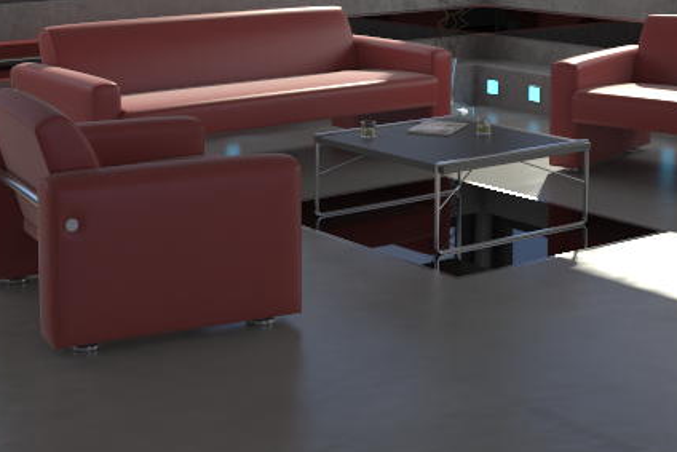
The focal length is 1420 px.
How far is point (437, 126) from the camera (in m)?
7.507
